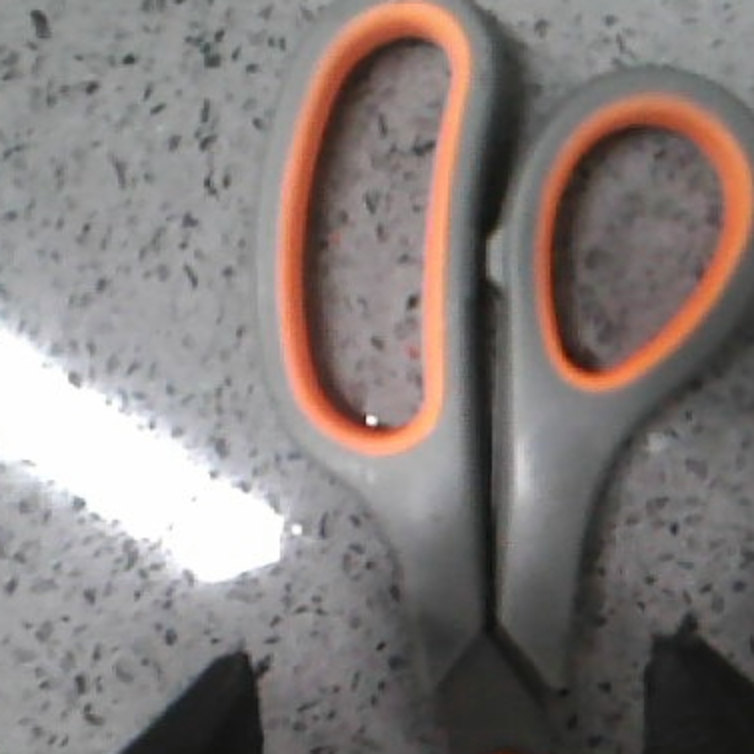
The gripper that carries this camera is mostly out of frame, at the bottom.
- alignment offset from the gripper's centerline to the scissors located at <479, 493>: right by 0.3 cm and up by 1.3 cm
- fingers to the scissors located at <479, 493> forward along the gripper's axis: 3.9 cm
